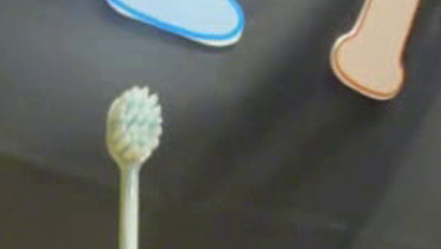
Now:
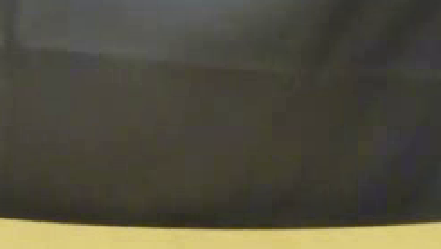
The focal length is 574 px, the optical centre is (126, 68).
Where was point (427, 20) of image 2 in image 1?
[325, 164]
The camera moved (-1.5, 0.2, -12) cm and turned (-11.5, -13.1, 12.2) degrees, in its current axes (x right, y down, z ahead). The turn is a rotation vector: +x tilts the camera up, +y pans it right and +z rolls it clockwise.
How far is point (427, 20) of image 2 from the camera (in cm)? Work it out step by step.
Match in image 1: (325, 164)
Lens distortion: too large to triangulate
Estimated depth ≈ 78.0 cm
